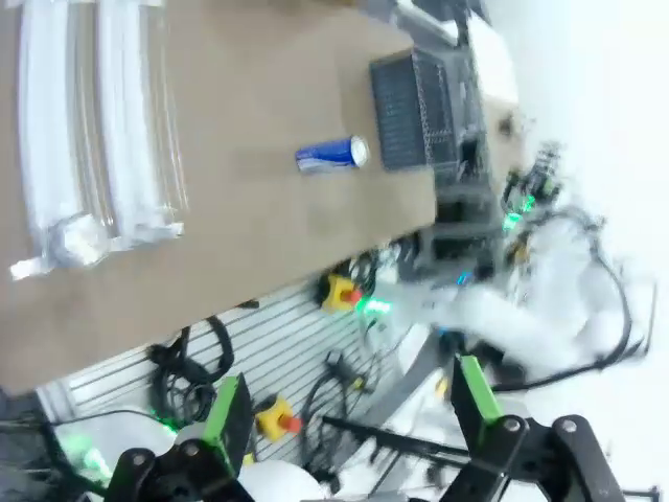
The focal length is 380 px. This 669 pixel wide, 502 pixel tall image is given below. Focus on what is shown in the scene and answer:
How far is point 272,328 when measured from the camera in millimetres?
854

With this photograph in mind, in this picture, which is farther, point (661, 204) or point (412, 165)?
point (661, 204)

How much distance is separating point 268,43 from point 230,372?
66.7 centimetres

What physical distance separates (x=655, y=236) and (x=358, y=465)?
3.910 meters

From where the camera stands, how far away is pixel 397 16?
1.181 metres

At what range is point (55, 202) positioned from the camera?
362mm

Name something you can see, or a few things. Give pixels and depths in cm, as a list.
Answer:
- dispenser (105,124): 40.4 cm

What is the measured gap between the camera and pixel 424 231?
3.058 metres

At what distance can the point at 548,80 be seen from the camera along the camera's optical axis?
325.0cm

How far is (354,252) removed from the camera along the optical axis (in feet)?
2.832

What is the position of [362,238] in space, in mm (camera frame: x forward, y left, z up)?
(881, -48, 74)

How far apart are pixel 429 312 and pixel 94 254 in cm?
85.7

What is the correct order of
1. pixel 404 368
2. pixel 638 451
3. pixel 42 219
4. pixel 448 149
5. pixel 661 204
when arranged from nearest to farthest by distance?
pixel 42 219
pixel 448 149
pixel 404 368
pixel 638 451
pixel 661 204

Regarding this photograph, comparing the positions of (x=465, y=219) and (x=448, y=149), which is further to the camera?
(x=465, y=219)

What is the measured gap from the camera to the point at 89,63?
0.369m

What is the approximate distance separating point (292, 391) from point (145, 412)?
40.0 centimetres

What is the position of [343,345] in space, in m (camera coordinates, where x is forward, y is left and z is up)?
(1.067, -0.004, -0.215)

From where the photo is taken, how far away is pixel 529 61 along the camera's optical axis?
10.821ft
